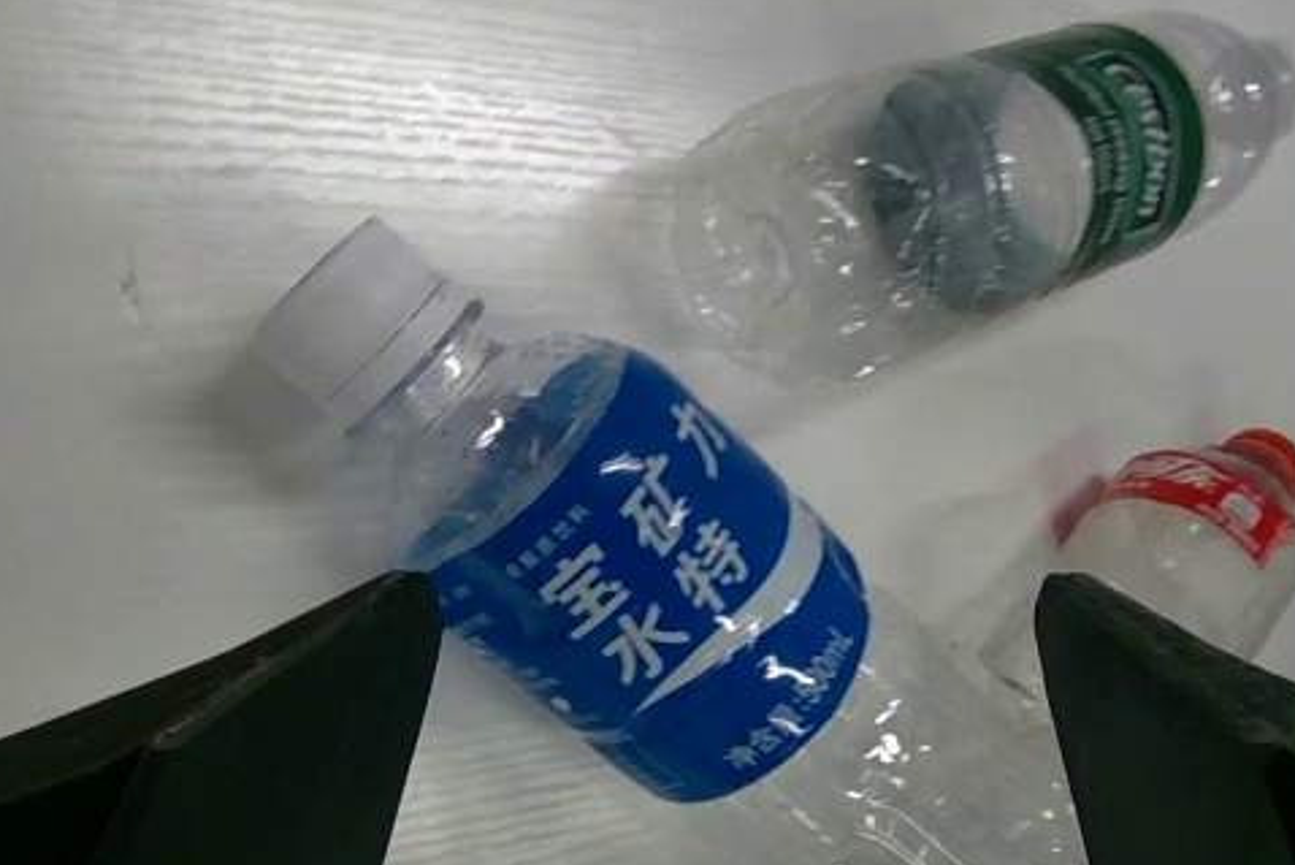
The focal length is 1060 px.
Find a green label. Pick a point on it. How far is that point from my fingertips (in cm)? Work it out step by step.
Where the fingertips would meet: at (732, 592), depth ≈ 14.9 cm
Green label: at (1112, 79), depth ≈ 24.4 cm
Forward = object depth − fingertip depth = 24.4 − 14.9 = 9.5 cm
Right of the fingertips ≈ 8.4 cm
Down from the fingertips ≈ -10.8 cm
Distance = √(forward² + right² + down²) = √(9.5² + 8.4² + (-10.8)²) = 16.7 cm
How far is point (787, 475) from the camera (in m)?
0.26
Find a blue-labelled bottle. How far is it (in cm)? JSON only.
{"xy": [613, 543], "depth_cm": 17.0}
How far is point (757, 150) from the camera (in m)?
0.21
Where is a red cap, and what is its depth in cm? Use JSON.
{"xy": [1263, 448], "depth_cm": 35.0}
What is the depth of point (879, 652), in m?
0.21
